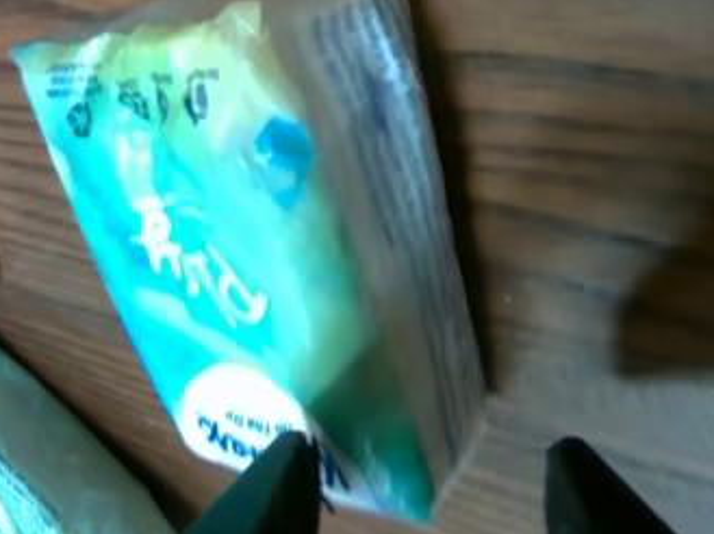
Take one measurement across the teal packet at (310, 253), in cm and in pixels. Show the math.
Real size ~ 5.1 cm
Edge pixels: (111, 294), (447, 226)
Size in pixels = sqrt((447 - 111)**2 + (294 - 226)**2) = 343 px
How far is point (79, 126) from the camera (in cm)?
9.3
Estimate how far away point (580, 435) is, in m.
0.11
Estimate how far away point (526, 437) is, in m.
0.12
